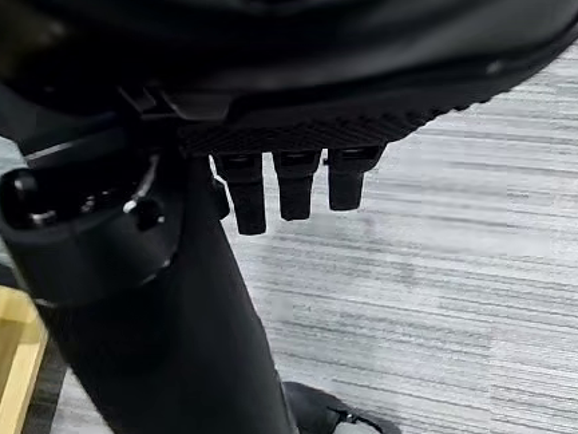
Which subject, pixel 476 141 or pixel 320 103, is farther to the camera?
pixel 476 141

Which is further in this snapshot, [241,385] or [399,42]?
[241,385]

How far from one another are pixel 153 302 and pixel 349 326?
586 mm

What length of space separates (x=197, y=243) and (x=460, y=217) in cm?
66.2

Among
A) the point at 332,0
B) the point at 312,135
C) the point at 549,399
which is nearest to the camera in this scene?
the point at 332,0

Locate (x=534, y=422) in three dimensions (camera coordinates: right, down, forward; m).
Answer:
(0.326, 0.275, 0.556)

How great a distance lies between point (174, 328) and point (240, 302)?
0.016 meters

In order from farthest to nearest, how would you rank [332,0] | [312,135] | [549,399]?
1. [549,399]
2. [312,135]
3. [332,0]

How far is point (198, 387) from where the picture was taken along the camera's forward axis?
2.77 inches

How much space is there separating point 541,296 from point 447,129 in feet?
0.983

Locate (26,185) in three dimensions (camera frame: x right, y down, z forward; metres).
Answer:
(-0.040, -0.005, 0.059)

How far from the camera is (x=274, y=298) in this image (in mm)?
641

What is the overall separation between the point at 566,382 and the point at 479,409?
120 mm

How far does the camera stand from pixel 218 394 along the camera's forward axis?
7.3cm

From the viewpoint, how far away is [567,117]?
0.710 m

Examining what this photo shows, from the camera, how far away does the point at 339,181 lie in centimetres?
13.2

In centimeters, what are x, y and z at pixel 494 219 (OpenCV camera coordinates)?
(31.4, 0.5, 66.0)

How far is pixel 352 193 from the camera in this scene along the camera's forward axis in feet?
0.455

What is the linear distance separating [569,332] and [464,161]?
0.958 feet

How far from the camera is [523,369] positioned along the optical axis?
1.901 feet

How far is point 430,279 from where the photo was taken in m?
0.633

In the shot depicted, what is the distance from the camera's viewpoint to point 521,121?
0.715 m

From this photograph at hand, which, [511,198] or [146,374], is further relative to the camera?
[511,198]
